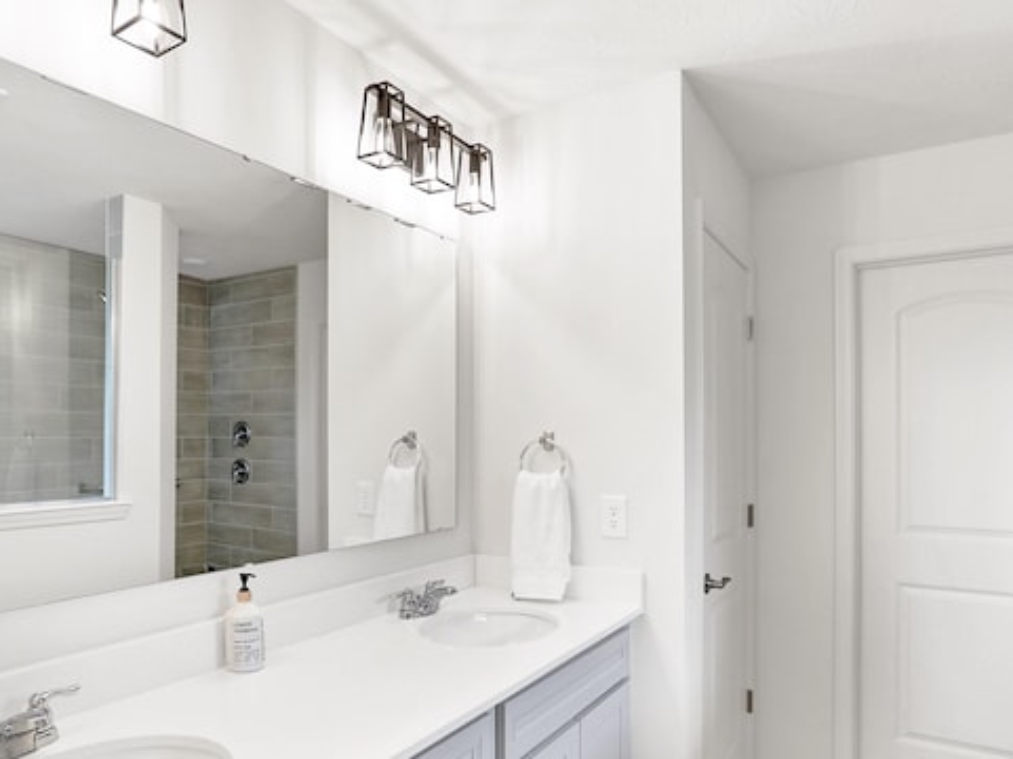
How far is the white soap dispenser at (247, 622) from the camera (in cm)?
154.5
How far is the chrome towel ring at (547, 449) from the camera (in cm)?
234.0
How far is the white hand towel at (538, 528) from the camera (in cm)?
222.3
